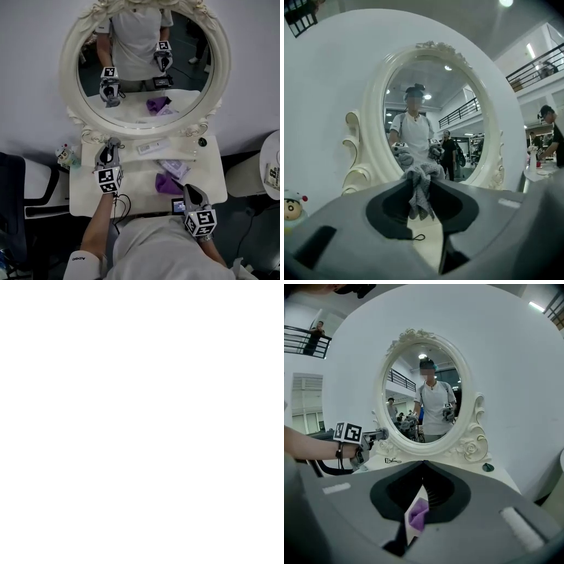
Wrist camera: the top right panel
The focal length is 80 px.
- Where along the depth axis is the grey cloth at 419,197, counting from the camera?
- I'd say 9.5 cm.
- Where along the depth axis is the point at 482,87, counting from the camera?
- I'd say 33.1 cm.
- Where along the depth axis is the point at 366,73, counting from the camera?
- I'd say 15.8 cm.
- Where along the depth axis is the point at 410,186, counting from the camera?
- I'd say 9.3 cm.
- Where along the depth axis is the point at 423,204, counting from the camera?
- I'd say 9.1 cm.
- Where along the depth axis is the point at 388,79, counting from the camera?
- I'd say 19.9 cm.
